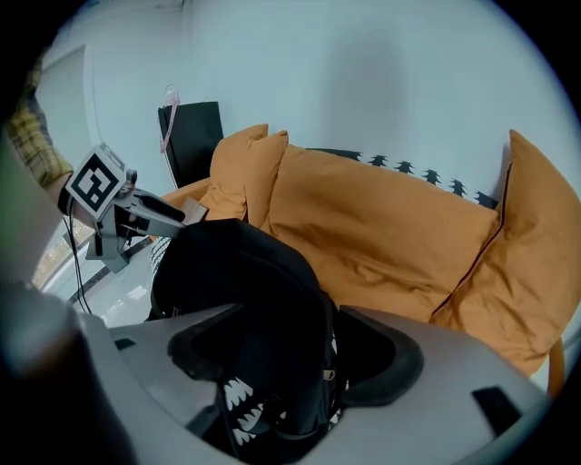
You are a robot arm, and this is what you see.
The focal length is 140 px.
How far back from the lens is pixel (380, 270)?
19.7 cm

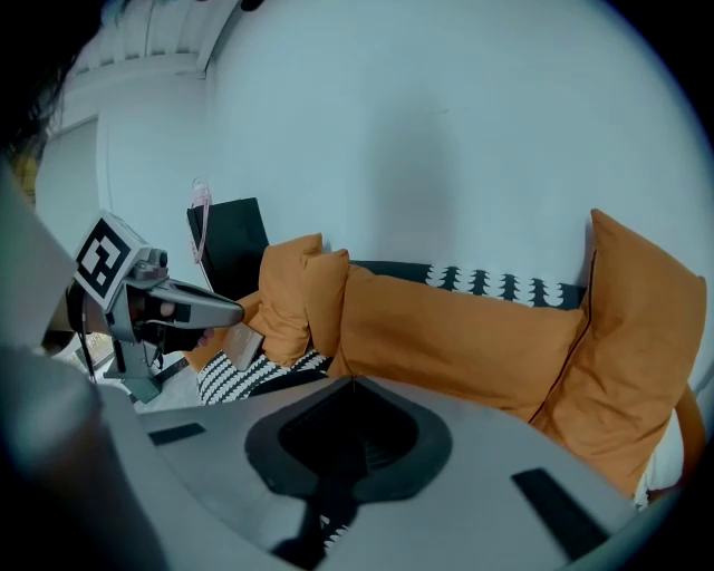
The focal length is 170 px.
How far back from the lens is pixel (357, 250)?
55.1 cm

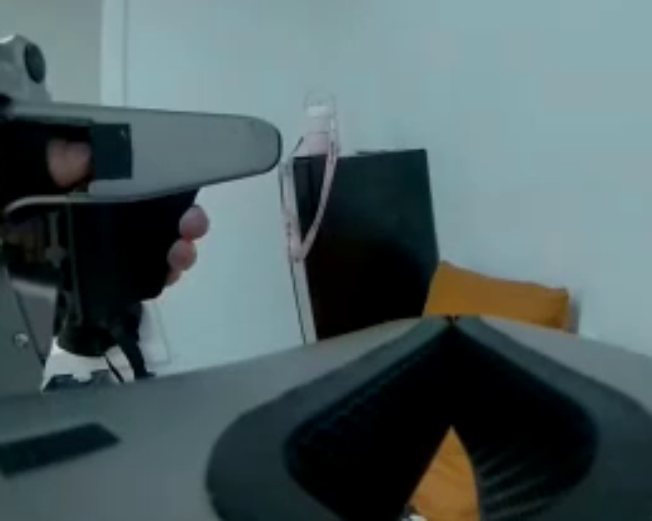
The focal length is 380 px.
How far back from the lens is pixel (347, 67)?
148.6 cm

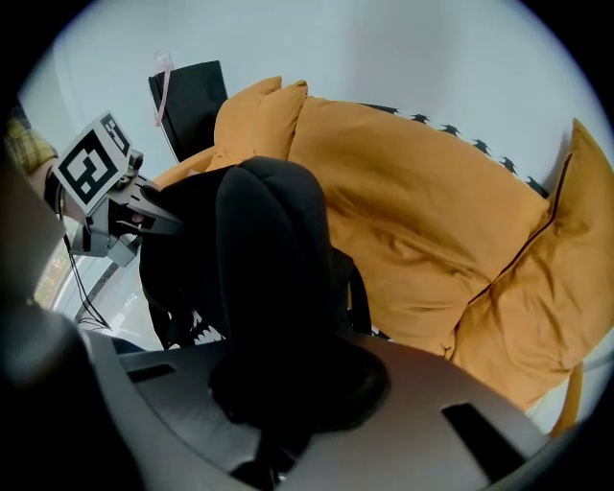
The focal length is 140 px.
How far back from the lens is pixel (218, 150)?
46.8 cm

